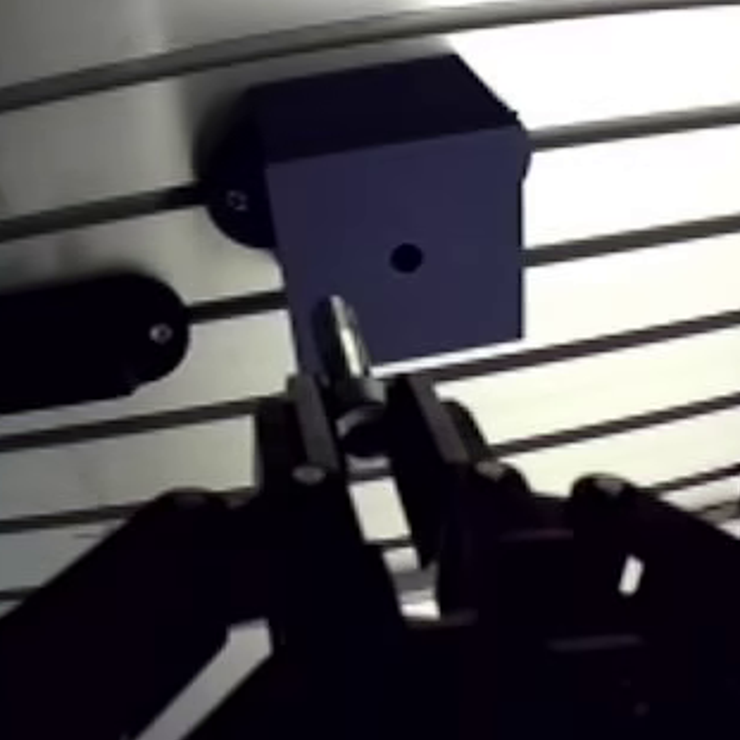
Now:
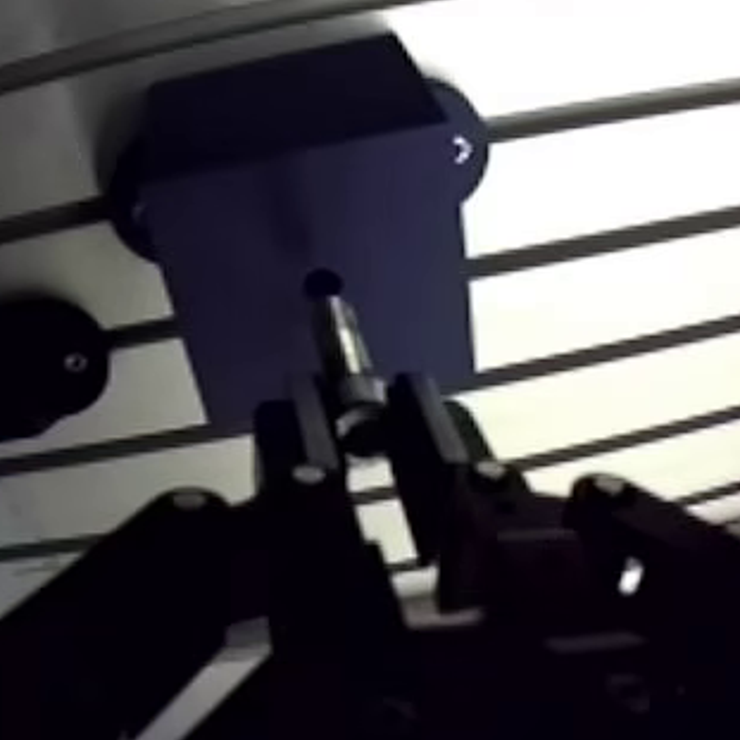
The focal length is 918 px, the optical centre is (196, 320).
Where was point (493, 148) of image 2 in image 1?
[534, 156]
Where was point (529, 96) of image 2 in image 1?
[566, 112]
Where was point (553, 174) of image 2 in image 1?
[580, 181]
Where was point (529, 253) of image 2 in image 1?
[564, 248]
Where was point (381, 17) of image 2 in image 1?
[446, 40]
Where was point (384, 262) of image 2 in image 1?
[457, 241]
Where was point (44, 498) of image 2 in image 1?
[109, 464]
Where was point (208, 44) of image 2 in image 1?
[299, 54]
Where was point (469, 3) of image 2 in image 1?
[519, 31]
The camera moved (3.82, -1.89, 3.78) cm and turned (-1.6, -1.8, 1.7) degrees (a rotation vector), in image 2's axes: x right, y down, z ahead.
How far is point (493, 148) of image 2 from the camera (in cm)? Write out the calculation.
Match in image 1: (534, 156)
Lens distortion: too large to triangulate
Depth by eye ≈ 27.7 cm
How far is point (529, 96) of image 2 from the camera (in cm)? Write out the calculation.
Match in image 1: (566, 112)
Lens distortion: too large to triangulate
Depth by eye ≈ 26.6 cm
